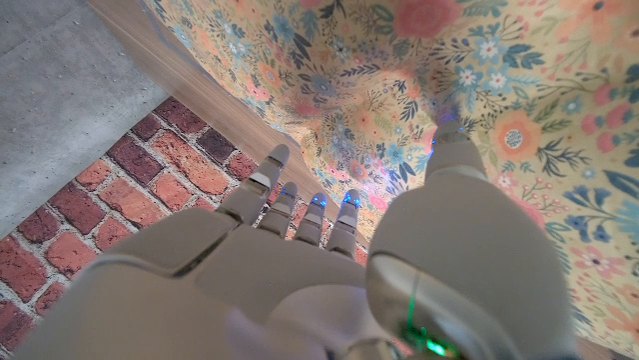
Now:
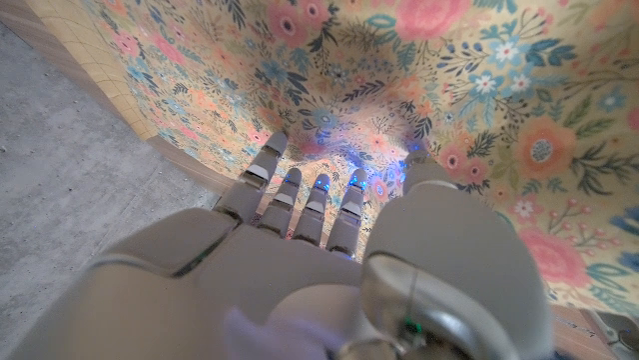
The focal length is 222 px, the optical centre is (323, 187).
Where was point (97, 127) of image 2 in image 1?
out of view
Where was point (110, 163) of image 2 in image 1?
out of view
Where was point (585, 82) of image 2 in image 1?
moved
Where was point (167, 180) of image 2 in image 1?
[88, 40]
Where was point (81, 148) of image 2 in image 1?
out of view
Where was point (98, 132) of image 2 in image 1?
out of view
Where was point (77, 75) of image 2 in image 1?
out of view
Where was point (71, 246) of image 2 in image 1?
out of view
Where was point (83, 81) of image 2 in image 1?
out of view
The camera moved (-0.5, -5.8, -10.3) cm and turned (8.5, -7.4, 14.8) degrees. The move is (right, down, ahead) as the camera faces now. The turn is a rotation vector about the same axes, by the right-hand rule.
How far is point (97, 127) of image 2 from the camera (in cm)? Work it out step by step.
In image 1: out of view, so can't triangulate
Estimated depth ~ 43.6 cm
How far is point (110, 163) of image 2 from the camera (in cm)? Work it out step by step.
In image 1: out of view, so can't triangulate
Estimated depth ~ 47.9 cm
